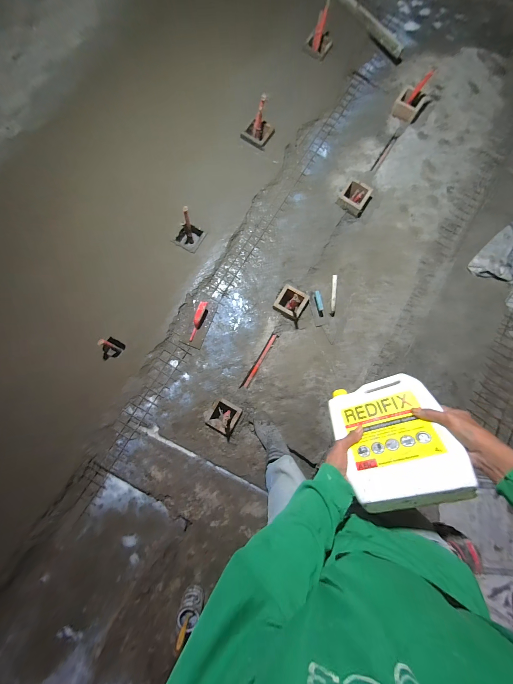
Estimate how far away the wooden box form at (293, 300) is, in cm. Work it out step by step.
Edge pixels: (278, 294), (304, 309)
True size ≈ 17.5 cm
Size in the image = √((304 - 278)² + (309 - 294)²) = 30 px
Focal length ≈ 240 px
Distance = focal length · true size / size in the image = 240 · 17.5 / 30 = 140.0 cm
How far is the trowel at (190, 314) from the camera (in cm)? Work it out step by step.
Edge pixels: (206, 296), (186, 345)
True size ≈ 29.8 cm
Size in the image = √((206 - 186)² + (345 - 296)²) = 53 px
Distance = focal length · true size / size in the image = 240 · 29.8 / 53 = 134.9 cm
